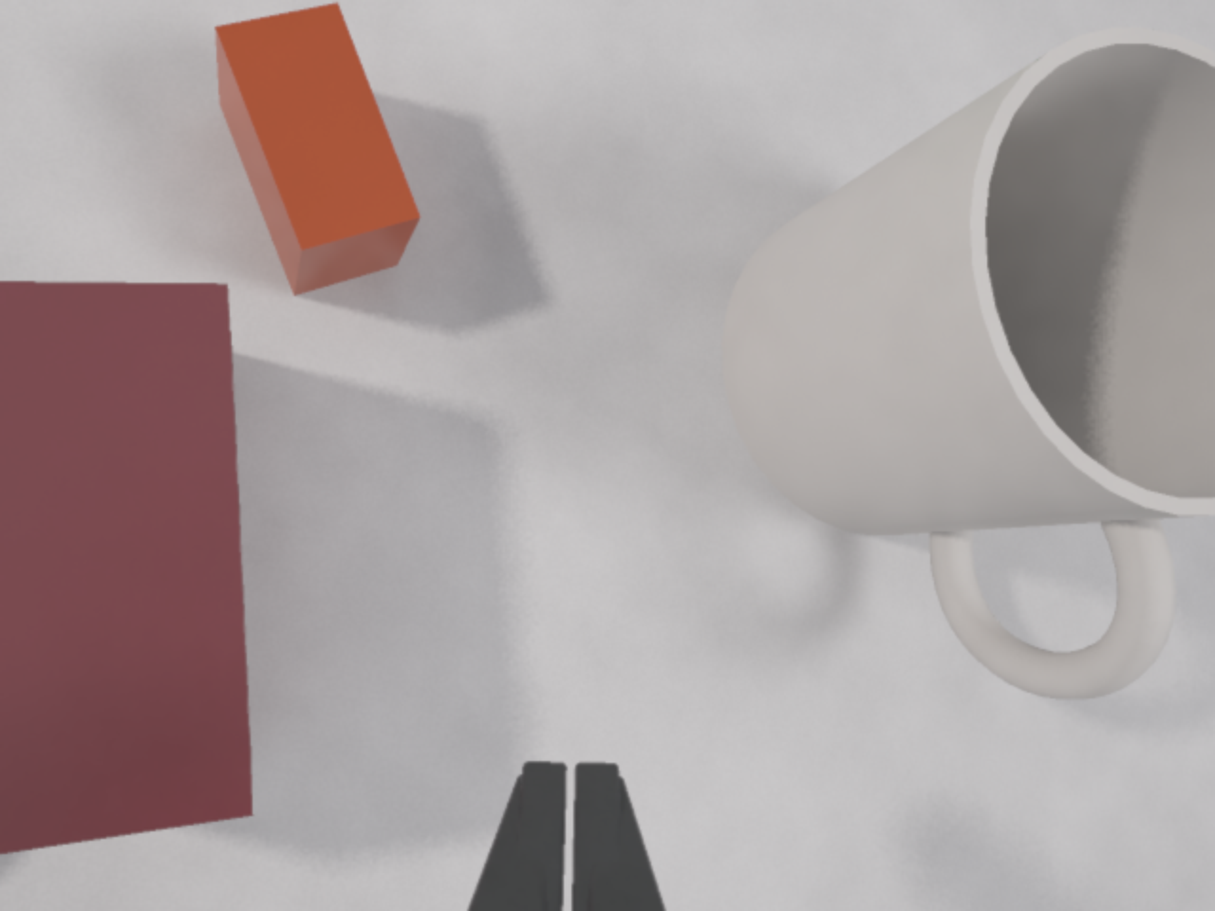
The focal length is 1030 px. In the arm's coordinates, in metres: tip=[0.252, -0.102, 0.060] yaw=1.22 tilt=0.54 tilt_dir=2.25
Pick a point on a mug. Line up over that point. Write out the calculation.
Mug: at (1084, 304)
Going straight down, the gripper lands at: (431, 700)
Gap right in the image ~ 0.154 m
Gap up in the image ~ 0.099 m
Image right, in the arm's axes = (cos(yaw), sin(yaw)) = (cos(1.22), sin(1.22)) = (0.344, 0.939)
Image up, in the arm's axes = (-sin(yaw), cos(yaw)) = (-0.939, 0.344)
Move = gap right * image right + gap up * image up = 0.154 * (0.344, 0.939) + 0.099 * (-0.939, 0.344) = (-0.040, 0.179) m
Target = tip + move = (0.252, -0.102) + (-0.040, 0.179) = (0.212, 0.077) m
Length of the move = sqrt((-0.040)**2 + 0.179**2) = 0.183 m
Lined up before the move (within 0.02 m)? 0.183 >= 0.02, so no
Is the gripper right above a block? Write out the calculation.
Block: at (118, 564)
Going straight down, the gripper lands at: (431, 700)
Gap right in the image ~ -0.059 m
Gap up in the image ~ 0.027 m
Image right, in the arm's axes = (cos(yaw), sin(yaw)) = (cos(1.22), sin(1.22)) = (0.344, 0.939)
Image up, in the arm's axes = (-sin(yaw), cos(yaw)) = (-0.939, 0.344)
Move = gap right * image right + gap up * image up = -0.059 * (0.344, 0.939) + 0.027 * (-0.939, 0.344) = (-0.046, -0.046) m
Target = tip + move = (0.252, -0.102) + (-0.046, -0.046) = (0.206, -0.148) m
Length of the move = sqrt((-0.046)**2 + (-0.046)**2) = 0.065 m
Lined up (within 0.02 m)? 0.065 >= 0.02, so no
